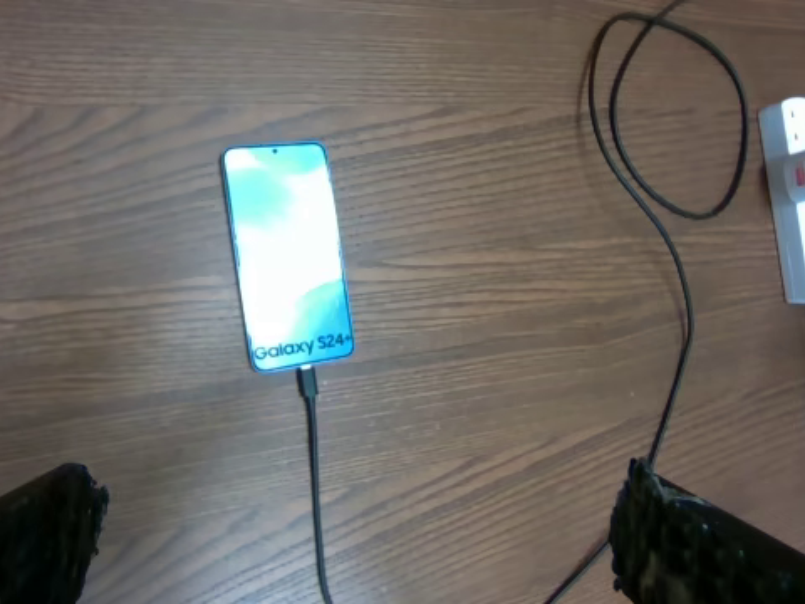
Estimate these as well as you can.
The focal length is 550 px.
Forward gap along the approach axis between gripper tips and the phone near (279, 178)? Looks like 12.3 inches.
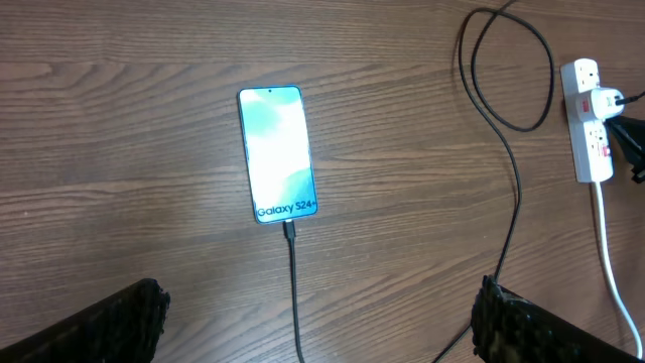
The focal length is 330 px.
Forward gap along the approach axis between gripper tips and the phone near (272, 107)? Looks like 12.3 inches.
